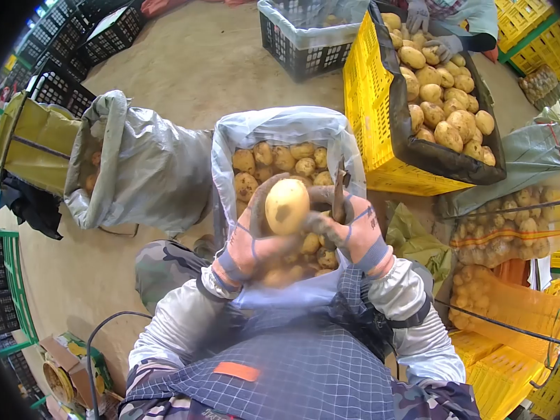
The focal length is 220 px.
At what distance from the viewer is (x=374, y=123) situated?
0.54 m

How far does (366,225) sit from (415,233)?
0.55m

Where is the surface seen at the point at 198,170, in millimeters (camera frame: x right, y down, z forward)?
(-254, -120, 627)

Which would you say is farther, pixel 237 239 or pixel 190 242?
pixel 190 242

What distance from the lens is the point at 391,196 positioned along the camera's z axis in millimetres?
774

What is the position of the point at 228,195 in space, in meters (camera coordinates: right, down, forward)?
(-0.129, -0.036, 0.524)

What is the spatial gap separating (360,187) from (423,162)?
17.0cm

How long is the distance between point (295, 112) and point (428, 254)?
0.63 m

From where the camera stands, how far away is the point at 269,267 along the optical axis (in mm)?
647

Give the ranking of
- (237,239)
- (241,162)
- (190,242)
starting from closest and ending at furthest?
(237,239) < (241,162) < (190,242)

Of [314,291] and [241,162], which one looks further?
[241,162]

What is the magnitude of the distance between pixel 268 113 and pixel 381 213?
56.4cm

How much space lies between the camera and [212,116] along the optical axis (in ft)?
2.83

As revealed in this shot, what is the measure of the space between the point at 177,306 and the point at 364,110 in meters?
0.71

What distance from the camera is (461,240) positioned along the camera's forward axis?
67.4 centimetres

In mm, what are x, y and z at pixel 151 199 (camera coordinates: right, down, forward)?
(-328, -29, 477)

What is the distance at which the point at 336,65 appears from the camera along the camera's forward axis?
0.85 metres

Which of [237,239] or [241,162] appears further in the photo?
[241,162]

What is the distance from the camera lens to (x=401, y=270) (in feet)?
0.81

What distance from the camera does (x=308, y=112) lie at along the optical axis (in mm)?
494

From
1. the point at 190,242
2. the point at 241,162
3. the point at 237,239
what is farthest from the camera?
the point at 190,242

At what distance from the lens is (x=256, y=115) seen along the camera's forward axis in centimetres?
50.0

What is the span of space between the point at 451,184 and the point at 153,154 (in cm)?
85.8
